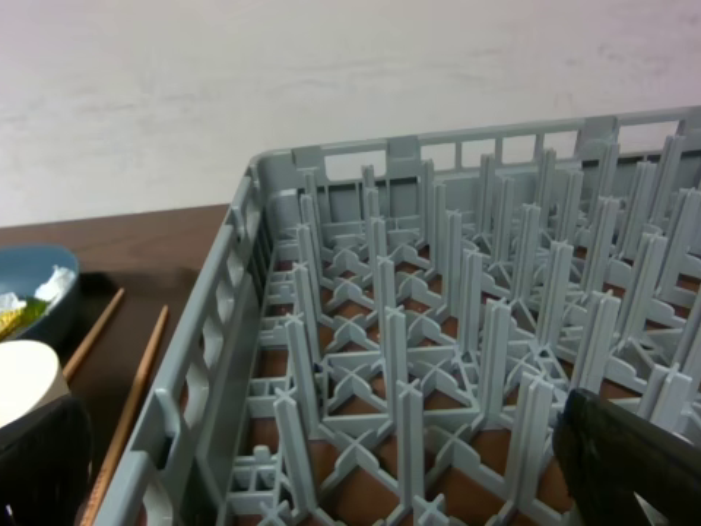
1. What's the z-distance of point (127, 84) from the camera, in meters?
Close to 0.532 meters.
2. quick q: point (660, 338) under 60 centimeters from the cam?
Yes
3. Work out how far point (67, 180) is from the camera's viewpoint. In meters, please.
I'd say 0.588 meters.
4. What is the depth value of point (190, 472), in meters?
That's 0.216 meters.
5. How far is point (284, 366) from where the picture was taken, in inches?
Roughly 13.3 inches.
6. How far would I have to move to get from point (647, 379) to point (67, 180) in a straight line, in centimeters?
64.4 centimeters or so.
